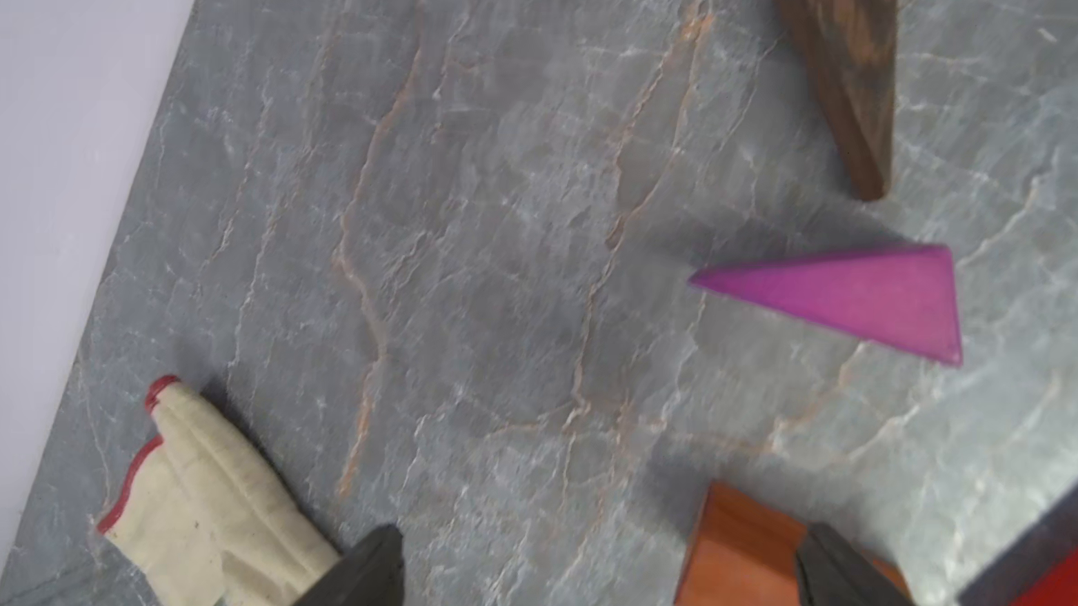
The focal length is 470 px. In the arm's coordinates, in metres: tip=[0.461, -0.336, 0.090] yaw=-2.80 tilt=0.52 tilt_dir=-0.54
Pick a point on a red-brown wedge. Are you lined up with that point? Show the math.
Red-brown wedge: pixel (741, 559)
Where the gripper would land: (663, 427)
Gap right in the image ≈ 0.028 m
Gap up in the image ≈ -0.020 m
Image right, in the arm's axes = (cos(yaw), sin(yaw)) = (cos(-2.80), sin(-2.80)) = (-0.942, -0.335)
Image up, in the arm's axes = (-sin(yaw), cos(yaw)) = (0.335, -0.942)
Move = gap right · image right + gap up · image up = 0.028 · (-0.942, -0.335) + (-0.020) · (0.335, -0.942) = (-0.033, 0.009) m
Goal = tip + move = (0.461, -0.336) + (-0.033, 0.009) = (0.428, -0.327) m
Length of the move = √((-0.033)² + 0.009²) = 0.034 m
Lined up (within 0.02 m)? 0.034 ≥ 0.02, so no
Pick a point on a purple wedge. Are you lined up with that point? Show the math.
Purple wedge: pixel (856, 304)
Where the gripper would land: (663, 427)
Gap right in the image ≈ 0.052 m
Gap up in the image ≈ 0.045 m
Image right, in the arm's axes = (cos(yaw), sin(yaw)) = (cos(-2.80), sin(-2.80)) = (-0.942, -0.335)
Image up, in the arm's axes = (-sin(yaw), cos(yaw)) = (0.335, -0.942)
Move = gap right · image right + gap up · image up = 0.052 · (-0.942, -0.335) + 0.045 · (0.335, -0.942) = (-0.034, -0.060) m
Goal = tip + move = (0.461, -0.336) + (-0.034, -0.060) = (0.427, -0.396) m
Length of the move = √((-0.034)² + (-0.060)²) = 0.069 m
Lined up (within 0.02 m)? 0.069 ≥ 0.02, so no
